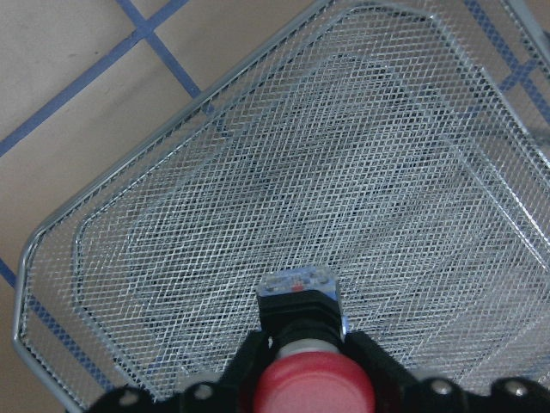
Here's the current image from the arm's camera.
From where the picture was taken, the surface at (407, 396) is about 4.3 in away.
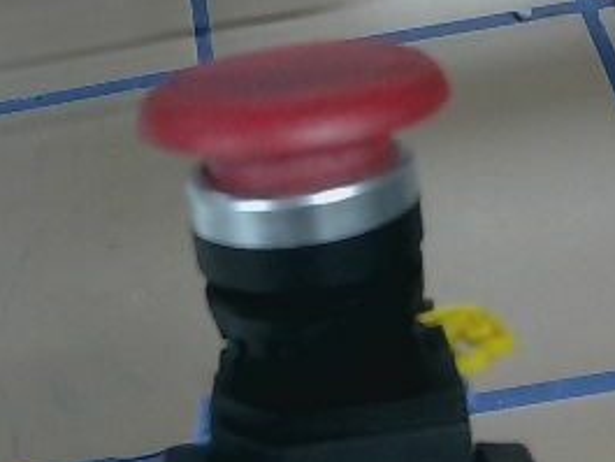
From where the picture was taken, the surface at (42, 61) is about 26.7 in away.
